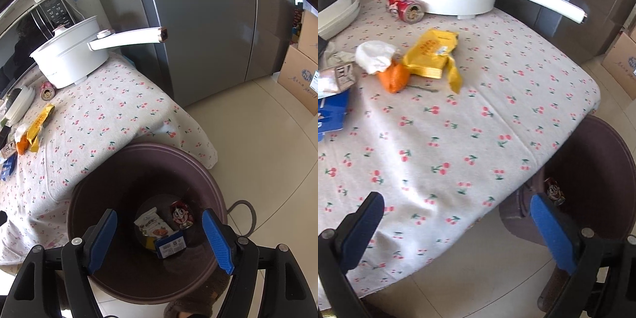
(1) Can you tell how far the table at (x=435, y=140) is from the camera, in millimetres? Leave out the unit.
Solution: 197
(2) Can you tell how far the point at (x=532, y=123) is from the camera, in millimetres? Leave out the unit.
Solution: 229
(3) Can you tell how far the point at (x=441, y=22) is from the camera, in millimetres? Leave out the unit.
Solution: 303
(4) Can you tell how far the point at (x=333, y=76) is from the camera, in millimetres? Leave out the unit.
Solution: 159
